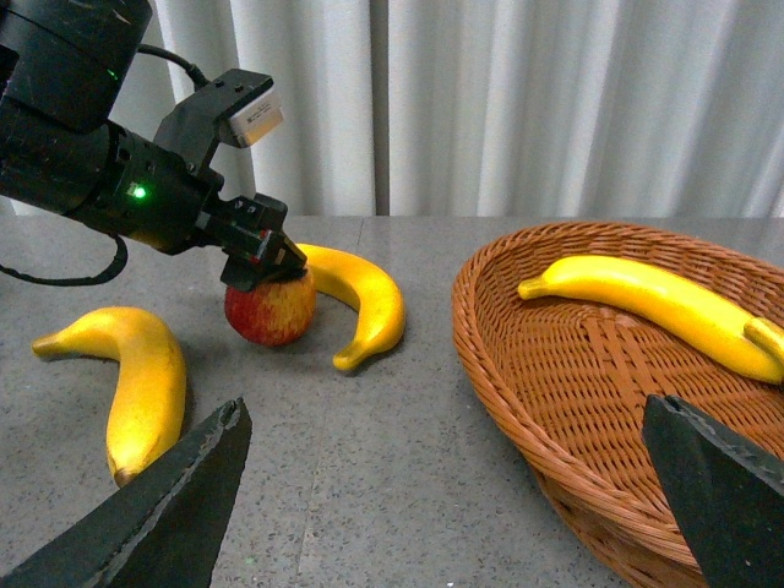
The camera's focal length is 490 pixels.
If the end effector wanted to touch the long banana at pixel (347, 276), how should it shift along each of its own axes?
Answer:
Left by 4.8 cm, down by 12.4 cm and forward by 29.9 cm
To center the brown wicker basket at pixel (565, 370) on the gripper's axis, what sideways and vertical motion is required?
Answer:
Right by 11.2 cm and down by 14.4 cm
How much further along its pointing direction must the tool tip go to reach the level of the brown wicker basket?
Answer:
19.5 cm
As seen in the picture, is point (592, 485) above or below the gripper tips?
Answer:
Below
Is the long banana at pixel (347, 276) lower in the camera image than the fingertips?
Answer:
No
